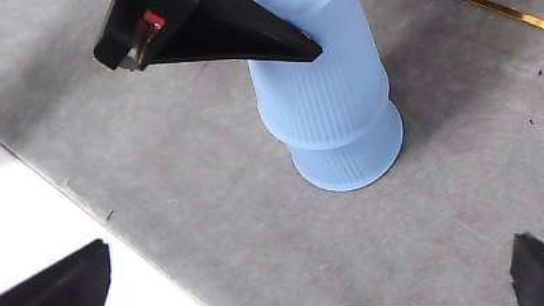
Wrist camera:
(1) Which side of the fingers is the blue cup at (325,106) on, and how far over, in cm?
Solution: 0.7 centimeters to the right
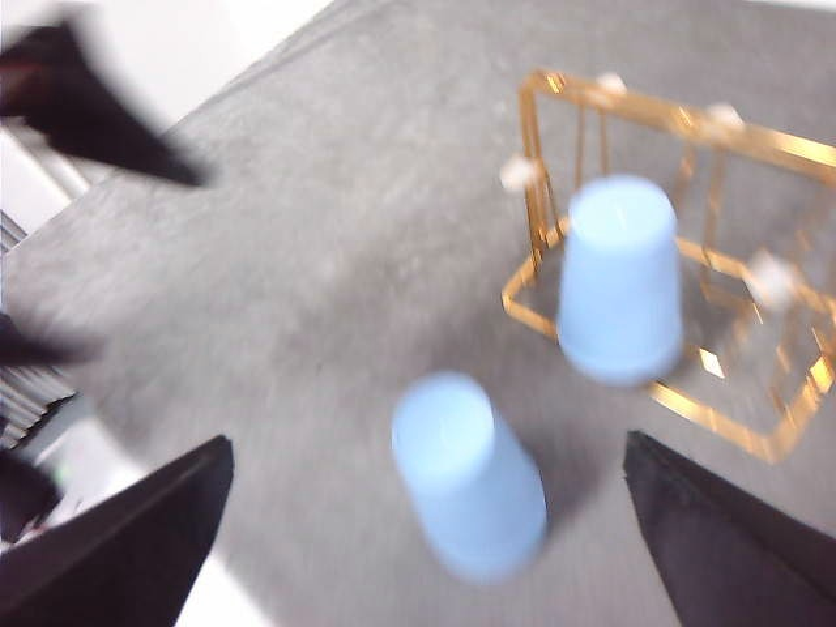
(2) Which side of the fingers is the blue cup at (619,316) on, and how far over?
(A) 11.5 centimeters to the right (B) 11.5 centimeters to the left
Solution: A
